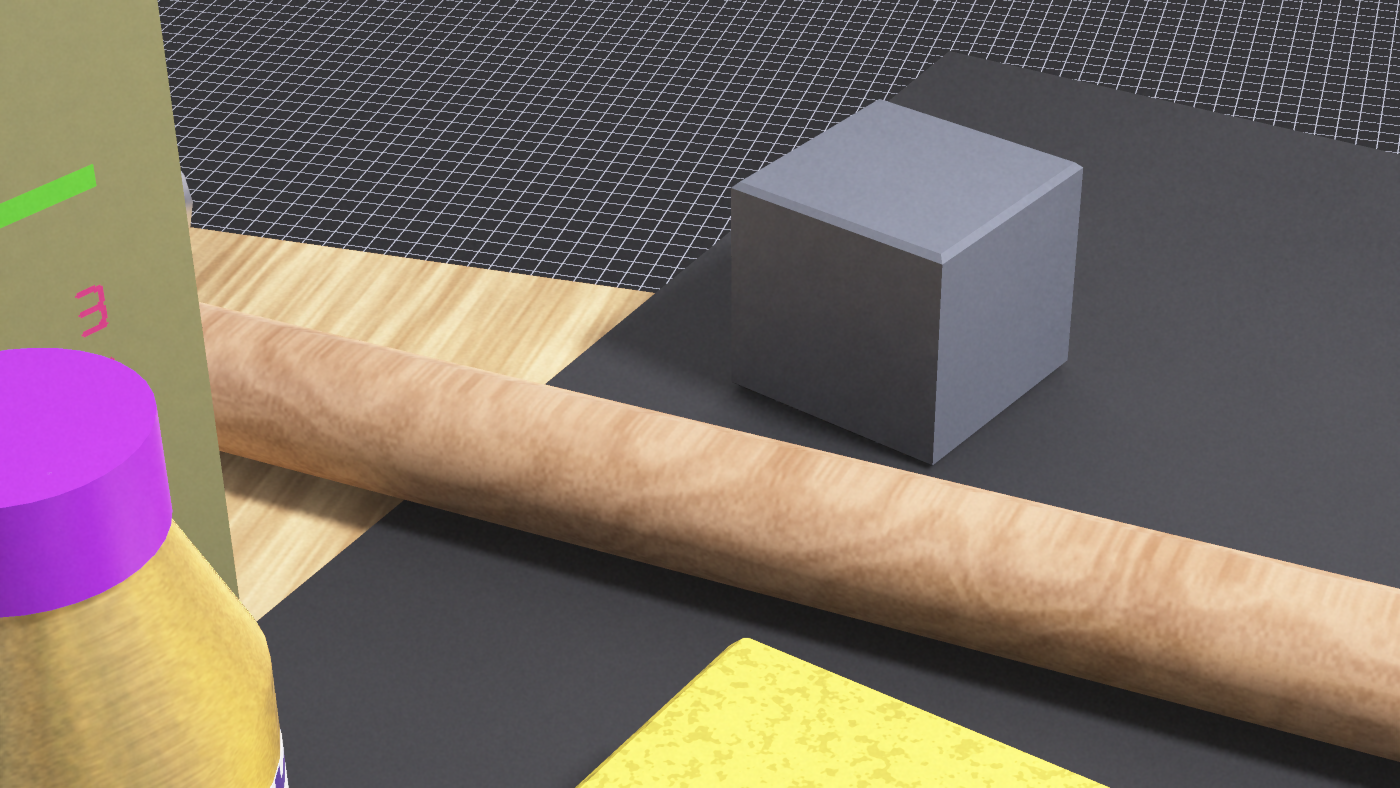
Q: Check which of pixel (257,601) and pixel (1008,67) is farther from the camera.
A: pixel (1008,67)
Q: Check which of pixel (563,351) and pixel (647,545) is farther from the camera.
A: pixel (563,351)
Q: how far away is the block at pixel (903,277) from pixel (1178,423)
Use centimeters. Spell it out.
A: six centimetres
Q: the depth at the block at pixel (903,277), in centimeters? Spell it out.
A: forty-two centimetres
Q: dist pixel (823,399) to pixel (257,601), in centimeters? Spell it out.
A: eleven centimetres
